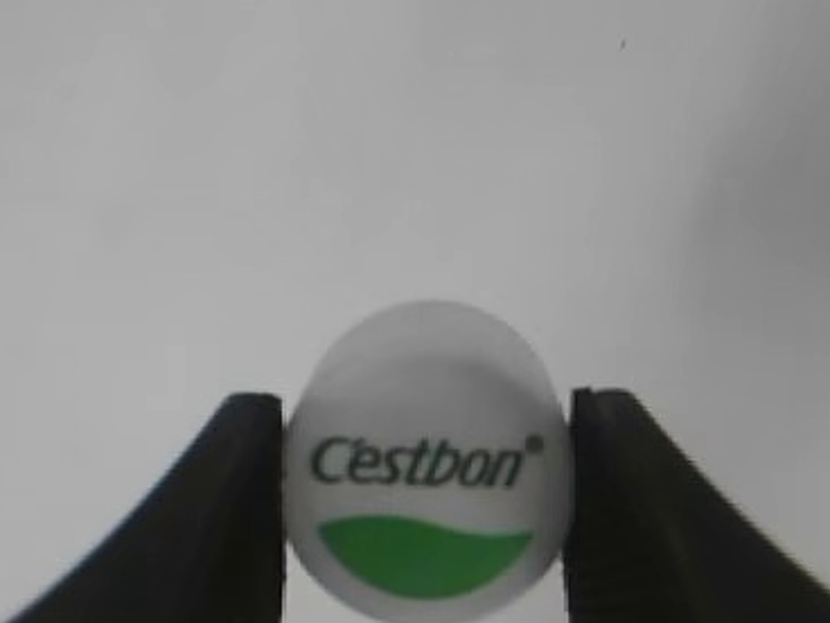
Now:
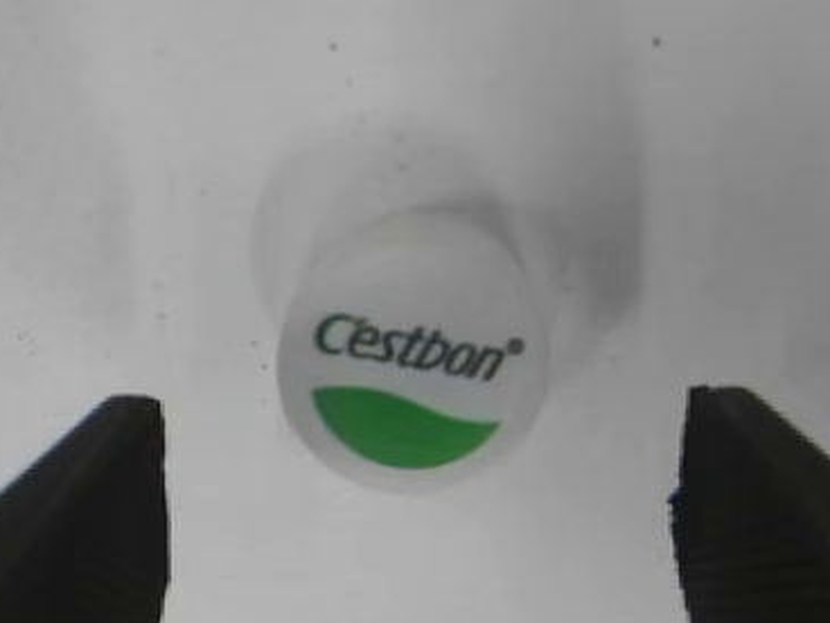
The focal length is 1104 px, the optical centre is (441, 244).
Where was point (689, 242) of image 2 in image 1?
[649, 174]
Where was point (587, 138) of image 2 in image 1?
[592, 105]
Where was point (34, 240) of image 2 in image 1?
[248, 146]
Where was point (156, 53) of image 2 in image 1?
[339, 34]
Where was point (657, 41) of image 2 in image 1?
[637, 50]
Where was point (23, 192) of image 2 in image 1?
[245, 115]
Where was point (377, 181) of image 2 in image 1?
[464, 123]
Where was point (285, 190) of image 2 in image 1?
[407, 125]
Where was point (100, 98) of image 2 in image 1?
[301, 59]
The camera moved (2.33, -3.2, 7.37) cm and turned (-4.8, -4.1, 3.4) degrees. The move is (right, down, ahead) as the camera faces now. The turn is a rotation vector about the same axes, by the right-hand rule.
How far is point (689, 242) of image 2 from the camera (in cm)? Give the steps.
Match in image 1: (649, 174)
Lens distortion: small
Without the rotation = (649, 174) rotated by (4.8, 4.1, -3.4) degrees = (727, 64)
Disparity in y = 64 − 242 = -178 px
Pixels from centre = 64 − 244 = -180 px
Depth = (focal length × move down − pixels from centre × move ahead) ÷ disparity = (1104 × (-3.2) − (-180) × 7.37) ÷ (-178) = (-3532.8 − (-1326.6)) ÷ (-178) = -2206.2 ÷ (-178) = 12.4 cm
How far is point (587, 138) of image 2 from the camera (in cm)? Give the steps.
Match in image 1: (592, 105)
Lens distortion: small
Without the rotation = (592, 105) rotated by (4.8, 4.1, -3.4) degrees = (665, -4)
Disparity in y = -4 − 138 = -142 px
Pixels from centre = -4 − 244 = -248 px
Depth = (focal length × move down − pixels from centre × move ahead) ÷ disparity = (1104 × (-3.2) − (-248) × 7.37) ÷ (-142) = (-3532.8 − (-1827.76)) ÷ (-142) = -1705.04 ÷ (-142) = 12.0 cm
